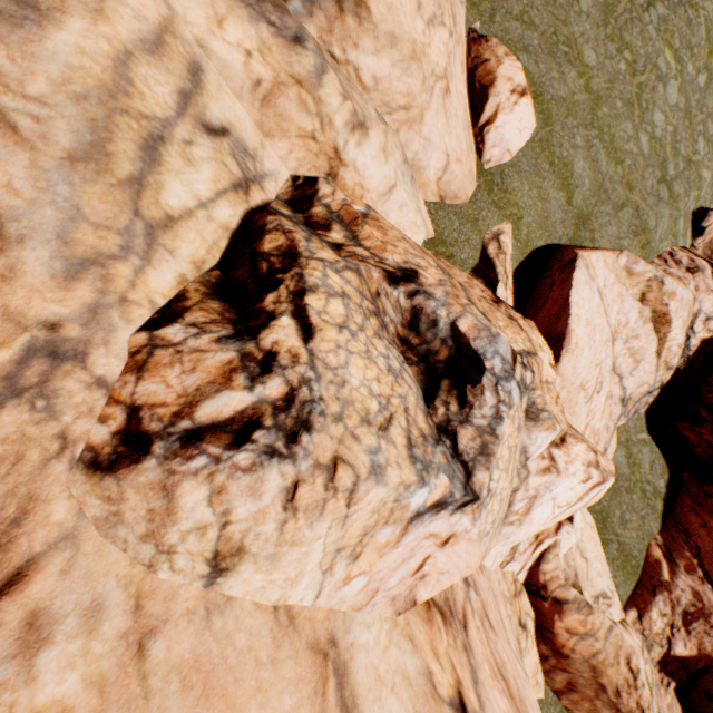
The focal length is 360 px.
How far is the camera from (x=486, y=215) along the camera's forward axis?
947 cm

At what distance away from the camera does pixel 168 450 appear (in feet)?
9.73

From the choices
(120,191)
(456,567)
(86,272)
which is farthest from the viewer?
(456,567)

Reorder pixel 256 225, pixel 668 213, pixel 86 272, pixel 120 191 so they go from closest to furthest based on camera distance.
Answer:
pixel 86 272 → pixel 120 191 → pixel 256 225 → pixel 668 213

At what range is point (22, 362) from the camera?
291 centimetres

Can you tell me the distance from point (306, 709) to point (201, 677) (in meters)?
0.89

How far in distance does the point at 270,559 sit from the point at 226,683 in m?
0.84

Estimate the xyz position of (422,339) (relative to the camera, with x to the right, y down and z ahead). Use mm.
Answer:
(913, -238, 4910)

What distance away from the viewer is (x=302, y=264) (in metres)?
4.22

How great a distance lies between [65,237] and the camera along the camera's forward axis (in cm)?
314

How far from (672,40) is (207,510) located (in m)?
23.0

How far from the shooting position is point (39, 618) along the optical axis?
241 centimetres

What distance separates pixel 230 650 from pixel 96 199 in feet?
13.5

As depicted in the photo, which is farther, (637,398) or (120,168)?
(637,398)

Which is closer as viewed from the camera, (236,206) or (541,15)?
(236,206)

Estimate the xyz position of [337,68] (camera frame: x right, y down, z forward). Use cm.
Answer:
(-32, -470, 582)

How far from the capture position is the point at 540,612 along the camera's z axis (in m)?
9.41

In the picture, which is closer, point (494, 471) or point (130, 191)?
point (130, 191)

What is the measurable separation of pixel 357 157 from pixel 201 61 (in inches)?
97.7

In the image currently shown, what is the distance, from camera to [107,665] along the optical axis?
2.43 m

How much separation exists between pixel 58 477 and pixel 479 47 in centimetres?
1376

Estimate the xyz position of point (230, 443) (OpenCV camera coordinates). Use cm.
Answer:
(-108, 75, 304)

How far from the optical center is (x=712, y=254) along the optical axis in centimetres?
1586
